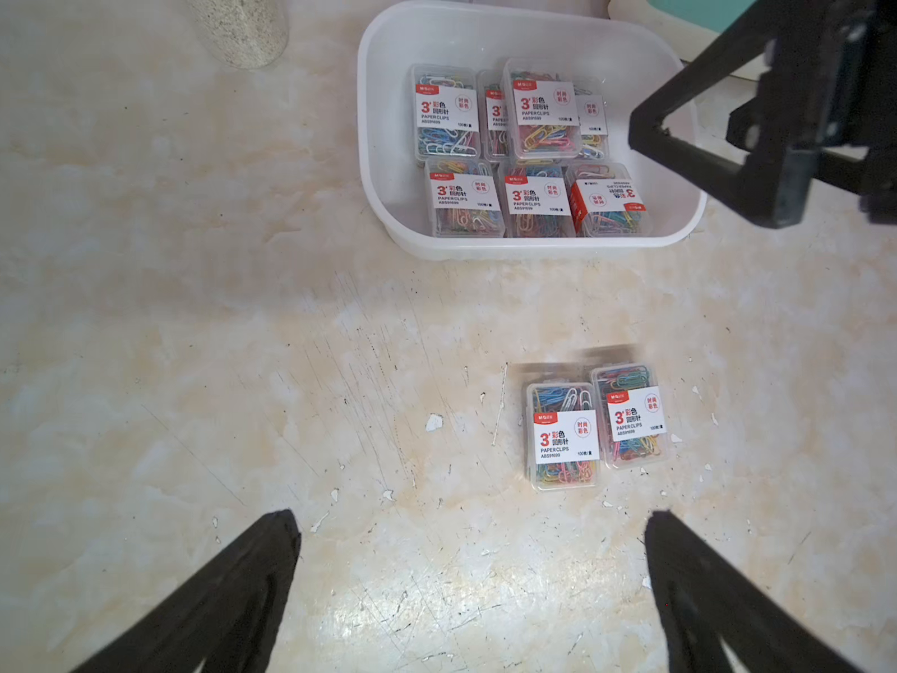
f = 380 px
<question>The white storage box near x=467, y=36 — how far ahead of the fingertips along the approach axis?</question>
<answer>Close to 26.7 cm.</answer>
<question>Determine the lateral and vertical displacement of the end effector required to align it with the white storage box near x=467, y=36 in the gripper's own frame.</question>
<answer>Shift 0.5 cm to the right and 14.0 cm up.</answer>
